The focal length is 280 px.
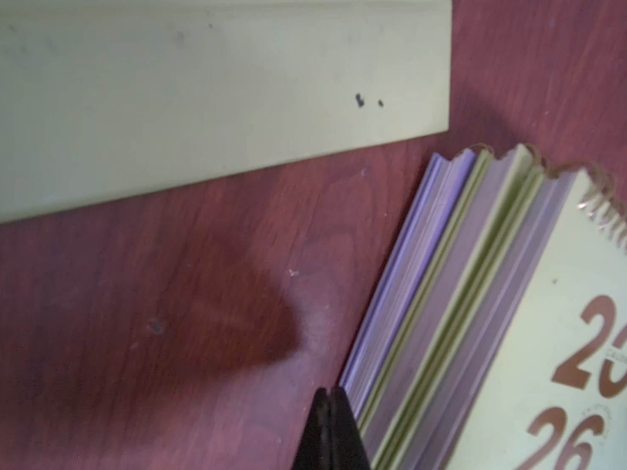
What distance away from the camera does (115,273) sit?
0.276 ft

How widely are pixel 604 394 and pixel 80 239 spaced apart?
215 mm

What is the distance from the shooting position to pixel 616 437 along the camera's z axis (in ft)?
0.457

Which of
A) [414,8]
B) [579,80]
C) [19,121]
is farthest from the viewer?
[579,80]

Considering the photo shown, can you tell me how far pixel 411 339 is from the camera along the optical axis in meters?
0.102

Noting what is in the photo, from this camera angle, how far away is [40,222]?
7.6cm

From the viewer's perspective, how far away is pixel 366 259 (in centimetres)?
10.9

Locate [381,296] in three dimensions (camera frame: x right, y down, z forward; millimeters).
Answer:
(28, 23, 111)

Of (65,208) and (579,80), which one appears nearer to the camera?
(65,208)

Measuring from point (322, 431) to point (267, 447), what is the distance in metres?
0.057

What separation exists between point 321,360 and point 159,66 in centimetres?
10.5

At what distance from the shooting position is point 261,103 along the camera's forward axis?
83 millimetres

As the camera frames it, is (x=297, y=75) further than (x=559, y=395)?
No

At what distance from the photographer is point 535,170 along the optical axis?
87mm

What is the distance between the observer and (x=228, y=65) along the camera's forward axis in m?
0.079

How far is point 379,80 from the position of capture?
92 mm

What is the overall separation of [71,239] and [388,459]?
4.62 inches

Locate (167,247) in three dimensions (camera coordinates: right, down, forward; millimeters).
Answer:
(-43, 3, 87)

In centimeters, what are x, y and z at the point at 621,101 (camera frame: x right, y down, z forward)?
(16.6, -6.7, 13.8)

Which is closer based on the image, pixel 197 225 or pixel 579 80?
pixel 197 225

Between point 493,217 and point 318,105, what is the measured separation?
0.219 feet

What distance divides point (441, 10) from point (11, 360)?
0.162m

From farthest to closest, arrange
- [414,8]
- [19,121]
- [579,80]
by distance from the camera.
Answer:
1. [579,80]
2. [414,8]
3. [19,121]
